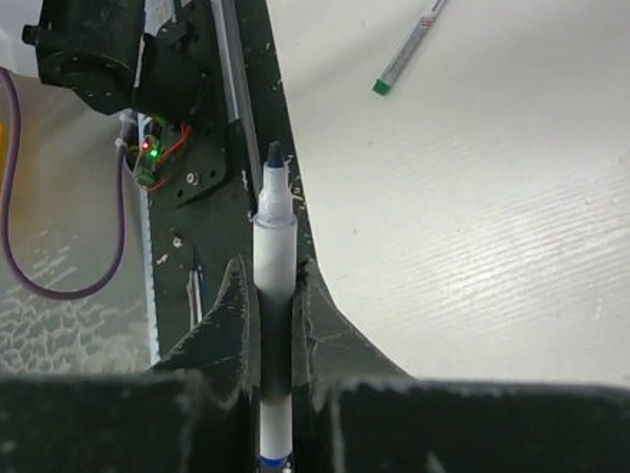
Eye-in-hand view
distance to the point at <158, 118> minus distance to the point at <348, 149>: 8 centimetres.
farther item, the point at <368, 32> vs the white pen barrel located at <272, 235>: The point at <368, 32>.
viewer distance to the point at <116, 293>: 50 centimetres.
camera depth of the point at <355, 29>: 39 centimetres.
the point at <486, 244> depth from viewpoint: 31 centimetres.
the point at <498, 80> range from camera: 32 centimetres.
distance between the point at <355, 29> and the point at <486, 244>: 18 centimetres.
